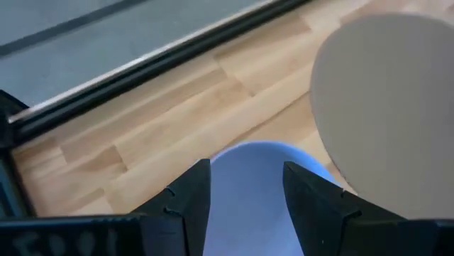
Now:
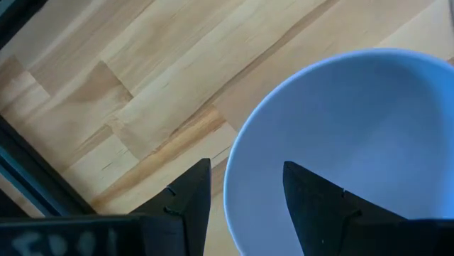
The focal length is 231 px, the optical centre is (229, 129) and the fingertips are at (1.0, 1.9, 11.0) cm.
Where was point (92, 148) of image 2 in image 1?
[83, 206]
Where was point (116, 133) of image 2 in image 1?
[106, 195]
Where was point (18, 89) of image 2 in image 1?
[45, 158]
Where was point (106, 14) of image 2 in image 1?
[126, 119]
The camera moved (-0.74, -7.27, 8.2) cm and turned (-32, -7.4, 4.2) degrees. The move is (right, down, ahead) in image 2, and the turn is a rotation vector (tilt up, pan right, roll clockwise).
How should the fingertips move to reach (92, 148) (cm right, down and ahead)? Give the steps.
Match in image 1: (83, 206)
Lens distortion: small
With the camera's turn undone = (83, 206) rotated by (32, 7.4, -4.2) degrees = (127, 81)
Shift in y = 81 - 148 = -67 px
Pixels from centre = 81 - 129 = -48 px
Depth = (focal length * move down - pixels from centre * move ahead) / shift = (231 * (-7.27) - (-48) * 8.2) / (-67) = (-1679.37 - (-393.6)) / (-67) = -1285.77 / (-67) = 19.2 cm
Right of the camera = (x - centre x) * depth / focal length = (92 - 229) * 19.2 / 231 = -11.4 cm
Down from the camera = (y - centre y) * depth / focal length = (148 - 129) * 19.2 / 231 = 1.6 cm
Offset = (right, down, depth) - fingertips = (-11.4, 1.6, 19.2) - (1.0, 1.9, 11.0) = (-12.4, -0.3, 8.2) cm
Between the fingers? no
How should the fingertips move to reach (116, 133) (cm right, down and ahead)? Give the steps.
Match in image 1: (106, 195)
Lens distortion: small
With the camera's turn undone = (106, 195) rotated by (32, 7.4, -4.2) degrees = (143, 70)
Shift in y = 70 - 133 = -63 px
Pixels from centre = 70 - 129 = -59 px
Depth = (focal length * move down - pixels from centre * move ahead) / shift = (231 * (-7.27) - (-59) * 8.2) / (-63) = (-1679.37 - (-483.8)) / (-63) = -1195.57 / (-63) = 19.0 cm
Right of the camera = (x - centre x) * depth / focal length = (116 - 229) * 19.0 / 231 = -9.3 cm
Down from the camera = (y - centre y) * depth / focal length = (133 - 129) * 19.0 / 231 = 0.3 cm
Offset = (right, down, depth) - fingertips = (-9.3, 0.3, 19.0) - (1.0, 1.9, 11.0) = (-10.3, -1.6, 8.0) cm
Between the fingers? no
